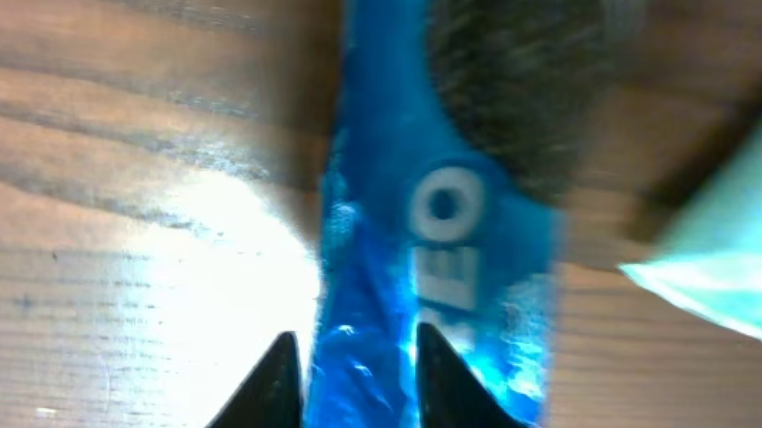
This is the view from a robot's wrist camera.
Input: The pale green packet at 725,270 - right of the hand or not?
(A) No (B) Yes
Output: B
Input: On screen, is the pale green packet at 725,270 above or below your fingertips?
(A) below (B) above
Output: B
